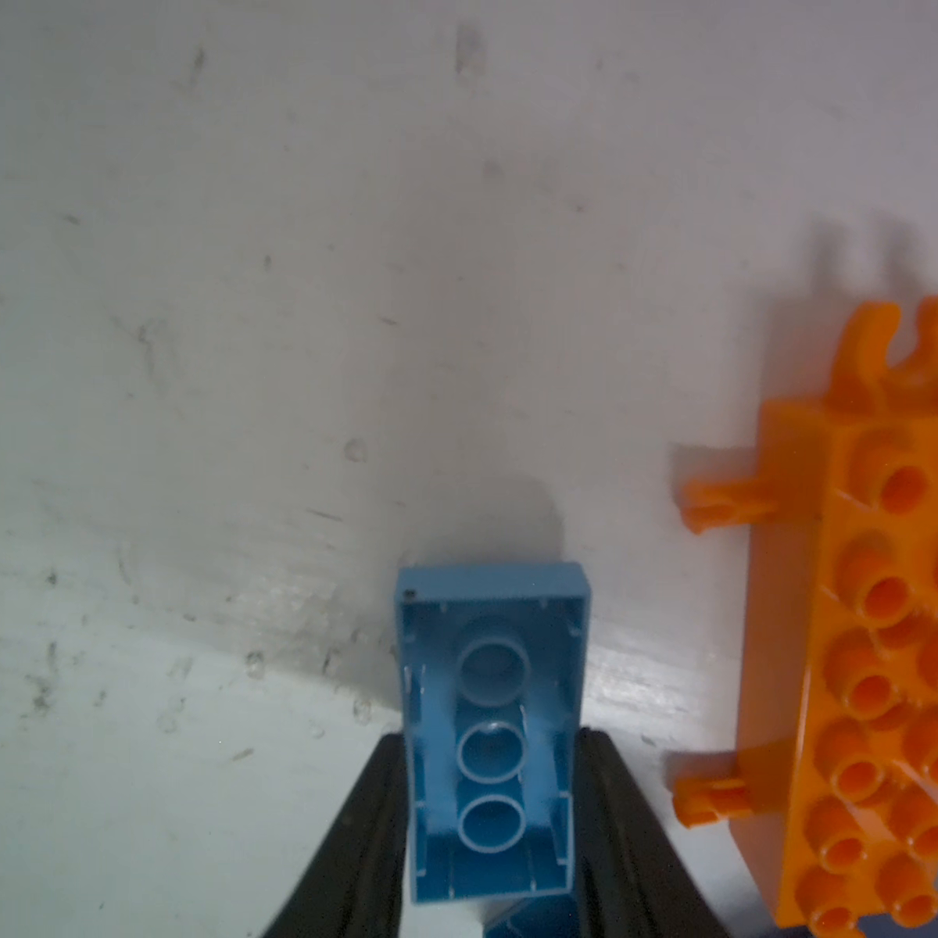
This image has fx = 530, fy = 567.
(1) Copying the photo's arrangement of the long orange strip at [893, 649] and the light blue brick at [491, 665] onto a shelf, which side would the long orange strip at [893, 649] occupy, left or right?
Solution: right
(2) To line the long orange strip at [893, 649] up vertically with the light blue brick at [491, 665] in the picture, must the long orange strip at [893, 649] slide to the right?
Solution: no
